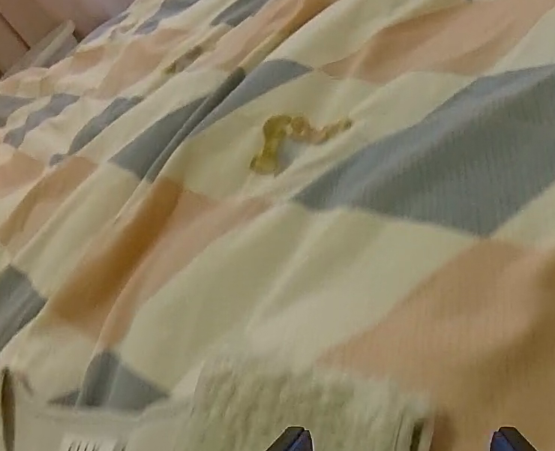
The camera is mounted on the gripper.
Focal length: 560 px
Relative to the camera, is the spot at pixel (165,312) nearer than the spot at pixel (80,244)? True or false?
True.

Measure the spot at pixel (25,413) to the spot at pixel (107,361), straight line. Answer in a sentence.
A string stretched from the spot at pixel (25,413) to the spot at pixel (107,361) would measure 7.7 cm.

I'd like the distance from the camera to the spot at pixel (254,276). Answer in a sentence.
From the viewpoint of this photo, the spot at pixel (254,276) is 28.7 cm away.

